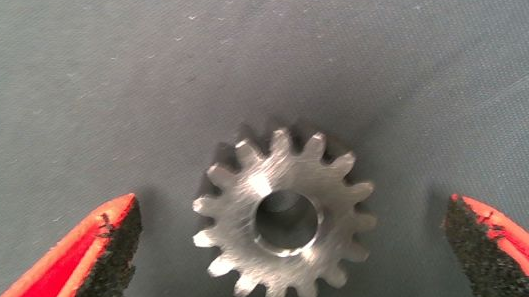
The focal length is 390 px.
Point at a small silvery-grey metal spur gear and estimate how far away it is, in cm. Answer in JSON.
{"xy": [262, 263], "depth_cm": 8.7}
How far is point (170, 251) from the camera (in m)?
0.109
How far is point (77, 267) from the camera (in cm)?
7.0
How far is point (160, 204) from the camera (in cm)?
10.7
